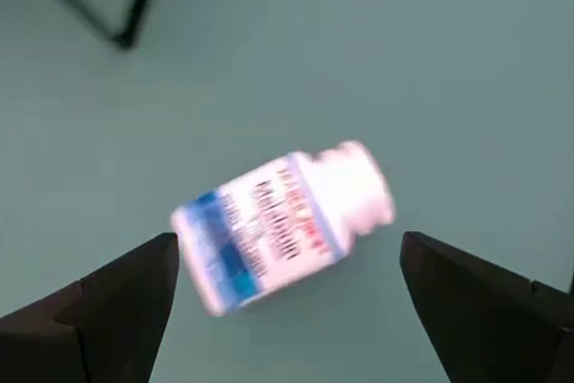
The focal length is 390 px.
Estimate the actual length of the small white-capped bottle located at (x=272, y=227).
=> 3.7 in.
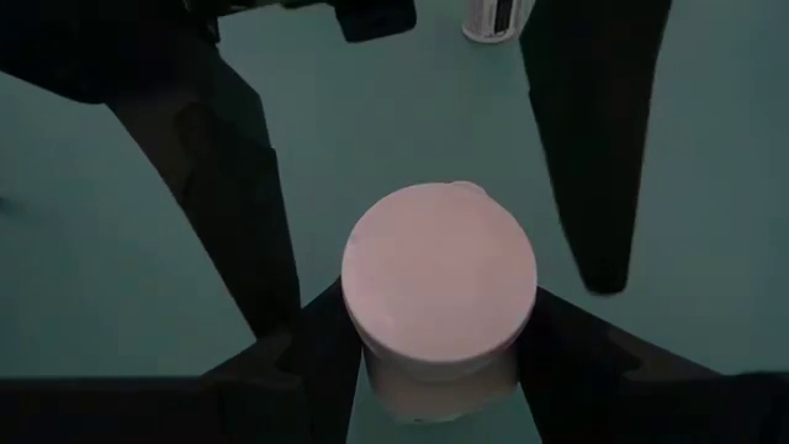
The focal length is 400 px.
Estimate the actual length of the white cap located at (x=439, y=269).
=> 2.1 in.
